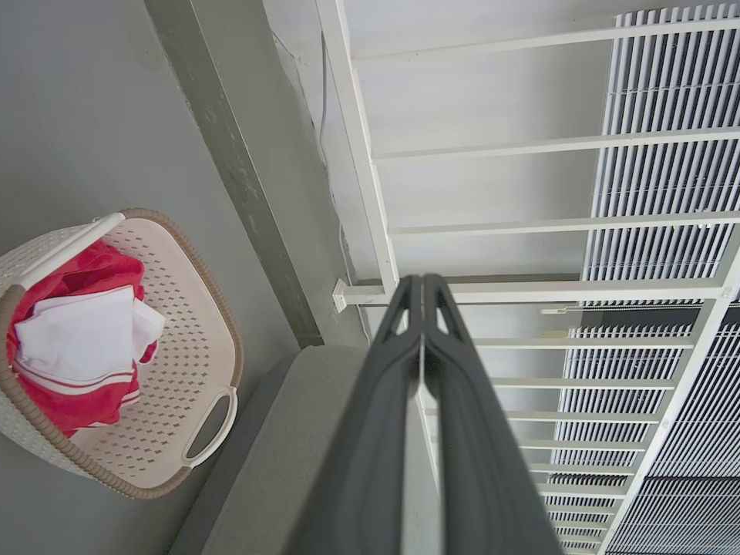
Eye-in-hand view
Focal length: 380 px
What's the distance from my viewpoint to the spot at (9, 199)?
41.0 cm

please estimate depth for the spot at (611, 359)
107.7 cm

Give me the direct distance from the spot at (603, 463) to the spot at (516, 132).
129.5 cm

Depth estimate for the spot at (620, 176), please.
76.0 cm

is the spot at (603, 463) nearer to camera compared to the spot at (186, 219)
no

